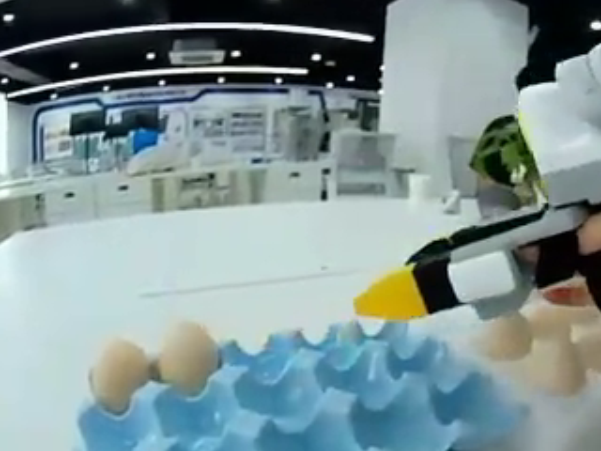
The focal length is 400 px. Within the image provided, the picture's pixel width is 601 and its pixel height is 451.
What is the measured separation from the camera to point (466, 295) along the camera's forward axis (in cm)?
18.5

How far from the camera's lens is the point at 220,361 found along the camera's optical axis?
9.74 inches

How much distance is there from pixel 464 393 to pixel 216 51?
687.1cm

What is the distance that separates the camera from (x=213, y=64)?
6203 mm

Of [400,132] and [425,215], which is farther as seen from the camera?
[400,132]

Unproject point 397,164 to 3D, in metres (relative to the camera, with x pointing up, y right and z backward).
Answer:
(0.582, 0.884, -3.635)

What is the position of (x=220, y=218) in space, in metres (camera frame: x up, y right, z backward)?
(0.018, -0.189, -0.931)

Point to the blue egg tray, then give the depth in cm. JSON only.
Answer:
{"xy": [299, 421], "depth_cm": 18.8}

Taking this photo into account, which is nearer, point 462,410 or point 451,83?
point 462,410

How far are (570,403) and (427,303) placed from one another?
141 mm

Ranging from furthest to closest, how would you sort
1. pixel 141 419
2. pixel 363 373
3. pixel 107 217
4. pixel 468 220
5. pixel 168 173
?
pixel 168 173, pixel 107 217, pixel 468 220, pixel 363 373, pixel 141 419

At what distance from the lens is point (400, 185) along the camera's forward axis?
3073 mm

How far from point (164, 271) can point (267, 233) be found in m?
0.263

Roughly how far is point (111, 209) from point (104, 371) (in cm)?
256.2

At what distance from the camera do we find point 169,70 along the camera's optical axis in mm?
6087

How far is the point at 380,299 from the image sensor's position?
0.725 feet

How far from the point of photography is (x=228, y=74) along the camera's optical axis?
6344mm

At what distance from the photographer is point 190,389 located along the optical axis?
21.8 centimetres
